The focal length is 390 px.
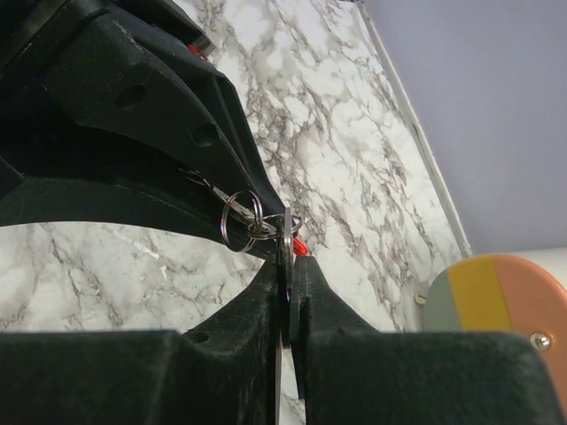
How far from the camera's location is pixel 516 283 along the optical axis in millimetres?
454

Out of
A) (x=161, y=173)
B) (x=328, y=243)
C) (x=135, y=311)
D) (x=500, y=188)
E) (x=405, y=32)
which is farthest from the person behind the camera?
(x=405, y=32)

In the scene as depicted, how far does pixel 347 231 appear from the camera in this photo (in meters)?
0.621

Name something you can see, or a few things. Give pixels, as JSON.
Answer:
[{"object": "key", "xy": [286, 232]}]

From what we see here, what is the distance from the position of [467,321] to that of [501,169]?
290 millimetres

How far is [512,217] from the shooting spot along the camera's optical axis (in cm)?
64.2

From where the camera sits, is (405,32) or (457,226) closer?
(457,226)

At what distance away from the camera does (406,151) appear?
2.431 ft

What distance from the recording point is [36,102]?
0.308 feet

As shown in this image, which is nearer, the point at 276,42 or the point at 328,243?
the point at 328,243

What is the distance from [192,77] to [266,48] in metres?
0.599

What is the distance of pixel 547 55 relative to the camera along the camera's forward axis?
0.543 meters

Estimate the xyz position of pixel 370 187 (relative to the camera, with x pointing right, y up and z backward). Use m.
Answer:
(0.156, 0.045, -0.673)

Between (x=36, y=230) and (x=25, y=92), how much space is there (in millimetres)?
431

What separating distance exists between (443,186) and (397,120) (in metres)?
0.162

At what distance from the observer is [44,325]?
426 mm

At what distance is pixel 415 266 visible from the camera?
653mm

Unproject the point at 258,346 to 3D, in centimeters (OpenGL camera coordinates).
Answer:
(-0.5, -2.5, -7.1)
